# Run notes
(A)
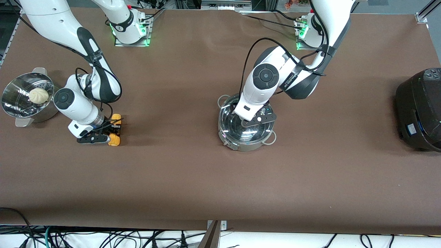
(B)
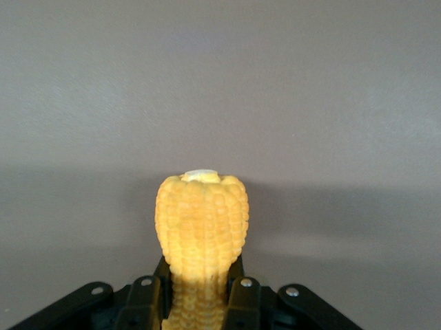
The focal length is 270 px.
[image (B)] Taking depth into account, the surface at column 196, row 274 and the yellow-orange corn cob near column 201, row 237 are 1.8 cm apart.
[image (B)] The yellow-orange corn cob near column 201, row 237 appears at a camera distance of 12.7 cm.
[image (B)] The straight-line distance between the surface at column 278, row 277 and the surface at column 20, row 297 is 17.4 cm.
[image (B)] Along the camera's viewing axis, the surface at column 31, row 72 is 17.0 cm out.
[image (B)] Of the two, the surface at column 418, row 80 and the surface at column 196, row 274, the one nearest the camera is the surface at column 196, row 274.
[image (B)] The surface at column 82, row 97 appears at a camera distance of 17.1 cm.
